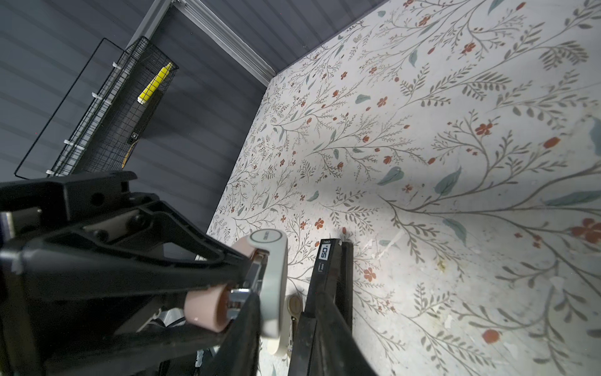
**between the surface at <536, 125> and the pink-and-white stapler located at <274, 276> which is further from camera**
The surface at <536, 125>

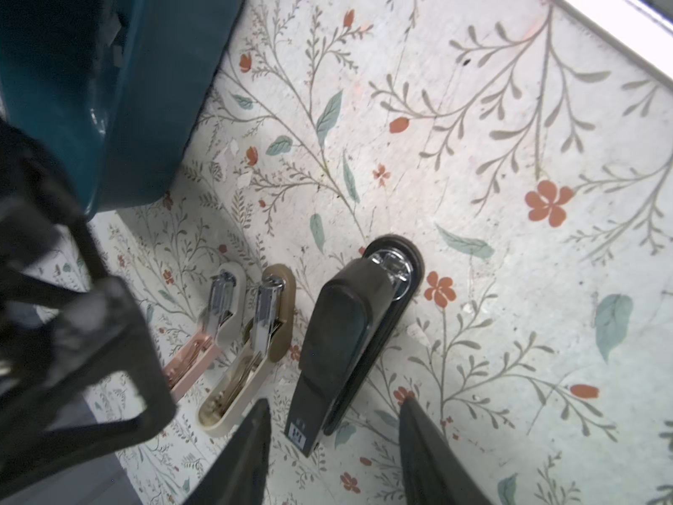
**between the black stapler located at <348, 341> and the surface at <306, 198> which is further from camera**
The surface at <306, 198>

